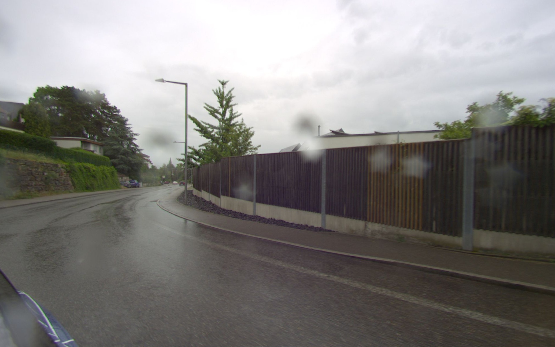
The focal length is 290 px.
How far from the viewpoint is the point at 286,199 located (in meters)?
10.5

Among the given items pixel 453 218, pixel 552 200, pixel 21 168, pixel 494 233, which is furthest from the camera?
pixel 21 168

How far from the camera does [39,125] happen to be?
47.4 meters

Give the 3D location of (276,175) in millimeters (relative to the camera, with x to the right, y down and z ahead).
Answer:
(137, 122, 10938)

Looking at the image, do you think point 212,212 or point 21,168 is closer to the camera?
point 212,212

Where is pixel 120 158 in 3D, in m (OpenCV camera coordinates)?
(-34.72, -3.20, 65.55)

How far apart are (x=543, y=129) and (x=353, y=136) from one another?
1293 centimetres

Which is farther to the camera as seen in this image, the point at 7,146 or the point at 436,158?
the point at 7,146

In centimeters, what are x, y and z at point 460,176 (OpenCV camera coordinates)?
(386, 8, 594)

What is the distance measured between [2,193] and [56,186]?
9501mm

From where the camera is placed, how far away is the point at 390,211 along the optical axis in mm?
7161

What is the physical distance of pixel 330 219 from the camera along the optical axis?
8.73m

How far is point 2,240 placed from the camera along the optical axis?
7753 mm

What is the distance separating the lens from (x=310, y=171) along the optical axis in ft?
30.9

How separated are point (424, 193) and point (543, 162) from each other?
2.08m

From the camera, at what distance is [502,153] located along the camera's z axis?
5484 mm

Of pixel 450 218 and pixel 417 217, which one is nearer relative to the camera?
pixel 450 218

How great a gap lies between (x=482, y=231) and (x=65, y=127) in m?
82.1

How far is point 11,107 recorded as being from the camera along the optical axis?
249 feet

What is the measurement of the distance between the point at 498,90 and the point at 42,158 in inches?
1580

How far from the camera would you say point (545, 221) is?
510 cm

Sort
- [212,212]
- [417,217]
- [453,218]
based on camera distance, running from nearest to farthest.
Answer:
[453,218]
[417,217]
[212,212]

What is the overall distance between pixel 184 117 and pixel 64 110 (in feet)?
178
